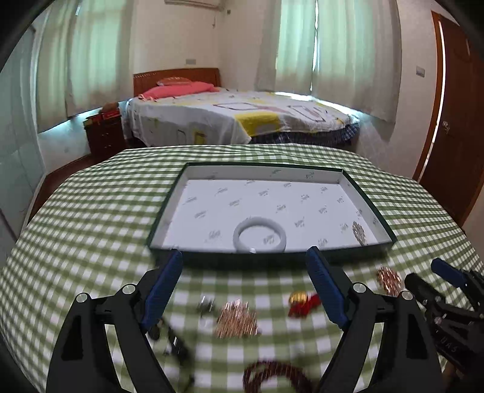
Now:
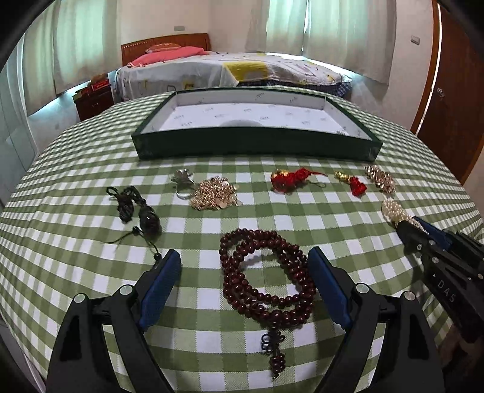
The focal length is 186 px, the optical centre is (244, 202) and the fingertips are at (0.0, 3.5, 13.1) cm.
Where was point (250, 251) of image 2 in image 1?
[269, 379]
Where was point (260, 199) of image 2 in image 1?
[278, 327]
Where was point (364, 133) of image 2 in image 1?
[380, 223]
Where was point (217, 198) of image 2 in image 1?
[240, 328]
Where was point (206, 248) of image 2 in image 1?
[232, 374]
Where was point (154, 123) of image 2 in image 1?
[166, 213]
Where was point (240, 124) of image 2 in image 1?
[257, 227]
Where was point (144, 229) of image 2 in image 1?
[173, 351]
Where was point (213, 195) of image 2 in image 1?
[235, 325]
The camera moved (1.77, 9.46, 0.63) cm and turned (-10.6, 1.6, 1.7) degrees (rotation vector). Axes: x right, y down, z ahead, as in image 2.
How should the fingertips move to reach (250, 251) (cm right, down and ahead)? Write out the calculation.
Match in image 1: (269, 379)
Lens distortion: too large to triangulate
Depth by eye: about 12.3 cm
Right of the camera: about 0.4 cm
Down from the camera: about 3.4 cm
Offset = (right, down, depth) - fingertips = (0.4, 3.4, 12.3) - (0.0, 3.5, 13.1) = (0.4, -0.1, -0.8) cm
If I closed now, would that point be between the fingertips? yes
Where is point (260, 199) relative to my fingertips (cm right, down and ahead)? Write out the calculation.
Match in image 1: (278, 327)
Lens distortion: too large to triangulate
Depth by eye: about 16.4 cm
Right of the camera = (x - centre x) * depth / focal length = (260 - 244) * 16.4 / 186 = 1.4 cm
Down from the camera = (y - centre y) * depth / focal length = (199 - 202) * 16.4 / 186 = -0.3 cm
Offset = (right, down, depth) - fingertips = (1.4, -0.3, 16.4) - (0.0, 3.5, 13.1) = (1.4, -3.8, 3.3) cm
If I closed now, would that point be between the fingertips? no
